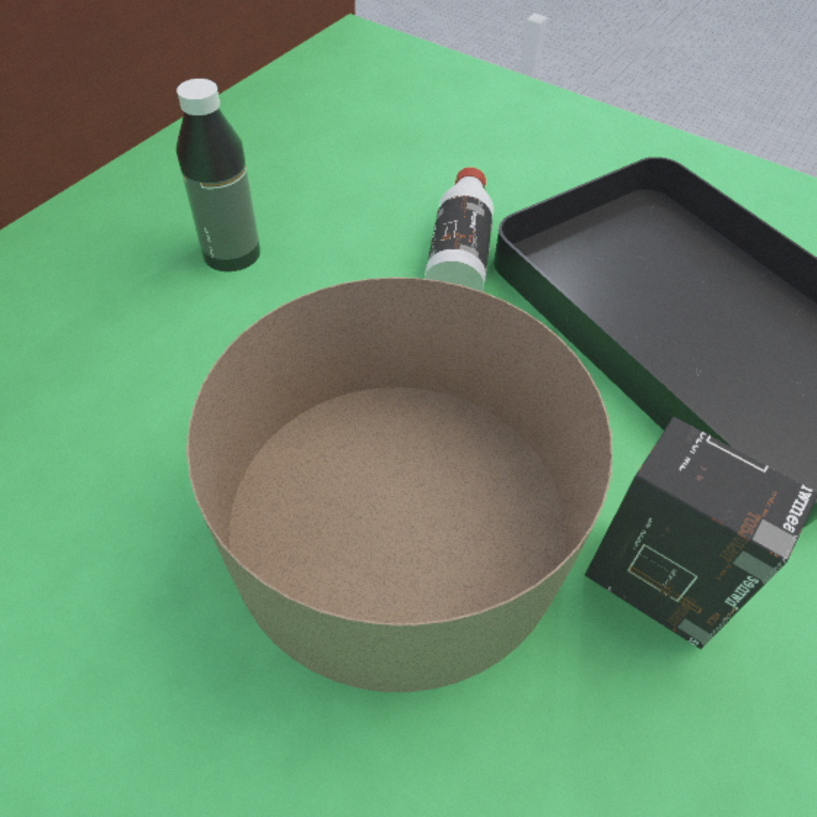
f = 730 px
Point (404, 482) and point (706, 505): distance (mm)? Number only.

216

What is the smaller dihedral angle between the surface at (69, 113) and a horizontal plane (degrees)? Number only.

90

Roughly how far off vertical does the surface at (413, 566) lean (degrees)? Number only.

90

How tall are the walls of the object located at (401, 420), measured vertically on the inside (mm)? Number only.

113

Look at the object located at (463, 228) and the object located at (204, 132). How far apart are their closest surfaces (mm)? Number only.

159

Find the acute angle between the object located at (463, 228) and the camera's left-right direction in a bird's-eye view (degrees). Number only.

81

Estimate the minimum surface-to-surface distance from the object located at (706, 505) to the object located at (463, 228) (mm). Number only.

229

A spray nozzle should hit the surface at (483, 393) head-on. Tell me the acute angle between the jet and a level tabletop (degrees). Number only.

3

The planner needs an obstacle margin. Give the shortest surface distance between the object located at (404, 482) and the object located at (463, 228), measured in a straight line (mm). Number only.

102

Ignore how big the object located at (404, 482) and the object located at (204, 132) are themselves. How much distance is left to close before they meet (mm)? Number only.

177

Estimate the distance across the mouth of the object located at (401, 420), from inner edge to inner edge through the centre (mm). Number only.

242

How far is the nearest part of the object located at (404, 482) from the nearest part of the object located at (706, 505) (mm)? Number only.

11

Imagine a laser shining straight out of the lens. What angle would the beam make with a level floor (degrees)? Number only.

53

